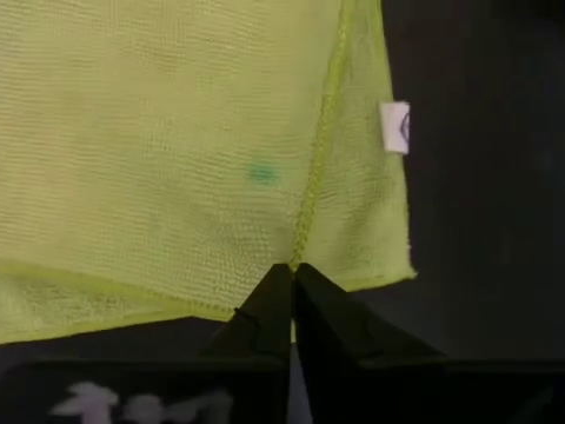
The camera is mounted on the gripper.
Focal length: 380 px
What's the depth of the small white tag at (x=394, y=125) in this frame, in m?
Around 0.165 metres.
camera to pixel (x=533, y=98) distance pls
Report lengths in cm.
Around 17.7 centimetres.
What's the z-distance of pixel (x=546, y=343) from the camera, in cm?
Around 18.9 centimetres.
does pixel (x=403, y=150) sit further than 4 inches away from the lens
Yes.
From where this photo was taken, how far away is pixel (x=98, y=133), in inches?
Around 5.5 inches.
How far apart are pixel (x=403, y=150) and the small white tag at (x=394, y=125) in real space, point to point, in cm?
Around 1.1 centimetres.
